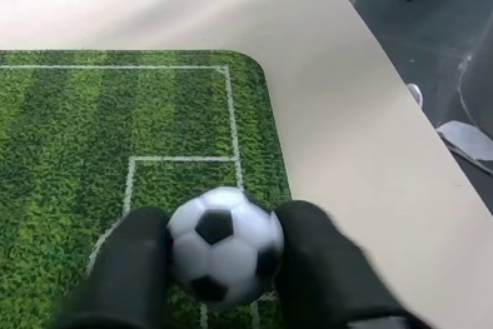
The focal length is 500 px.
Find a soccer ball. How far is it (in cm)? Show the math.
Pixel: (223, 244)
Edges: (219, 188), (235, 305)
Apparent size = √((235 - 219)² + (305 - 188)²) = 118 px
Actual size ≈ 2.2 cm
Depth = focal length · actual size / apparent size = 500 · 2.2 / 118 = 9.3 cm
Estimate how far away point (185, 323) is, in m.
0.103
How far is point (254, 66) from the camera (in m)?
0.190
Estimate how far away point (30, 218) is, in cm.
13.0
